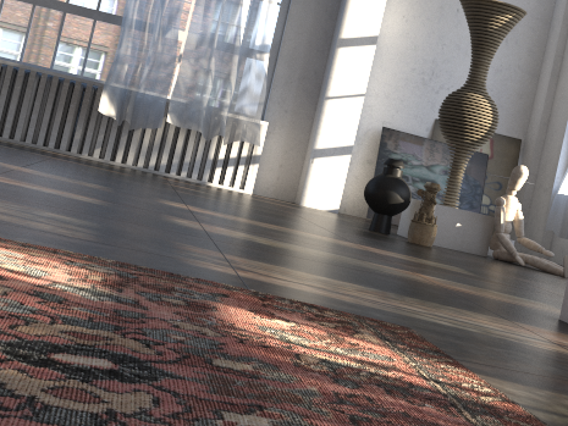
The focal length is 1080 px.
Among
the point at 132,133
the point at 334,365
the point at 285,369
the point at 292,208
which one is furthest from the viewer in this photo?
the point at 132,133

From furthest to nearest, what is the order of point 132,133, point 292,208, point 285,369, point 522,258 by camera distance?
point 132,133
point 292,208
point 522,258
point 285,369

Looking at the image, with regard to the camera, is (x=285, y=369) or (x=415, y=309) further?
(x=415, y=309)

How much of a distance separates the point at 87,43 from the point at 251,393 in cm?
1113

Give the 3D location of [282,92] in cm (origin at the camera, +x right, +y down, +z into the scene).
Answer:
(-1, -144, 1286)

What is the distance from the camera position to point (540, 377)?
280 cm

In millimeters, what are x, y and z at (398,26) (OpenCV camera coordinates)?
(1393, -2274, 12995)

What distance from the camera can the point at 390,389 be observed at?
6.97ft

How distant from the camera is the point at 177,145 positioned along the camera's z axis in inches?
488

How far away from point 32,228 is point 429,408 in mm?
2064

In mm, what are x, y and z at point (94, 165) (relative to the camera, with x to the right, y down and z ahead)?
(-1842, -474, 10795)

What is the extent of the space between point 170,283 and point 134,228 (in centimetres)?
174

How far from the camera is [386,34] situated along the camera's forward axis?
13.0 meters

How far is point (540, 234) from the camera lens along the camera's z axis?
1251cm

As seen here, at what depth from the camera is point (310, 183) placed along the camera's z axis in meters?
12.6

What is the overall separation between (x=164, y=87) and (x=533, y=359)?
9.25 meters

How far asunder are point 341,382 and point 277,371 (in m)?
0.13

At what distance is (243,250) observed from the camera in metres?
4.70

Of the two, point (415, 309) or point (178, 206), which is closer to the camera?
point (415, 309)

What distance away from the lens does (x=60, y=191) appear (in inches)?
234

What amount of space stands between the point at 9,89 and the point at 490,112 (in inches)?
214

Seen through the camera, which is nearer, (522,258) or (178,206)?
(178,206)

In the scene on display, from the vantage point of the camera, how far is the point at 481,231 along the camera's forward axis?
31.9 feet
